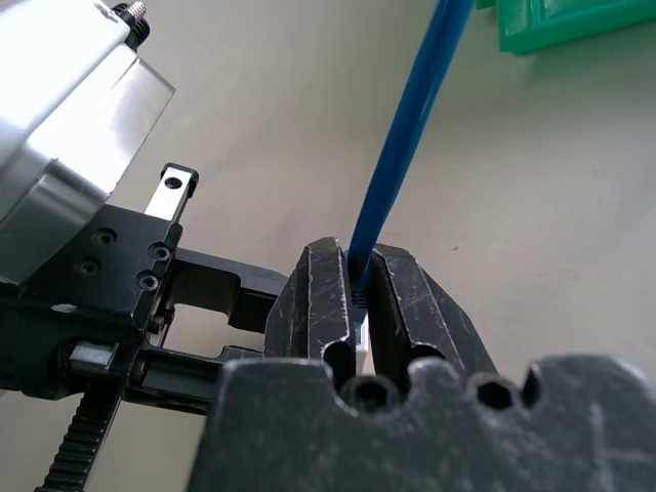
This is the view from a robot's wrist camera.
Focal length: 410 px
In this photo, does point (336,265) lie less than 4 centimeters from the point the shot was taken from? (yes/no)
no
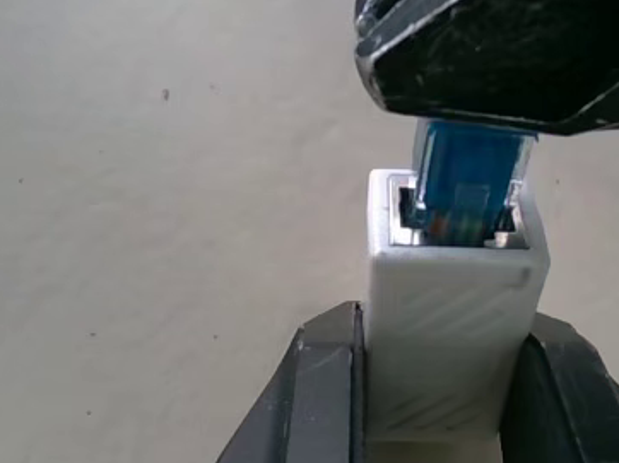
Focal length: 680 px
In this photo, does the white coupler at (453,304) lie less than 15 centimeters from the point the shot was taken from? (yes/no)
yes
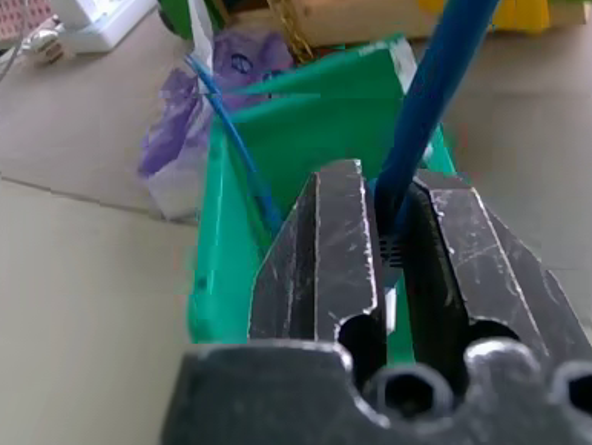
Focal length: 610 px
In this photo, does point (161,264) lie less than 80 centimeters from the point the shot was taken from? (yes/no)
yes
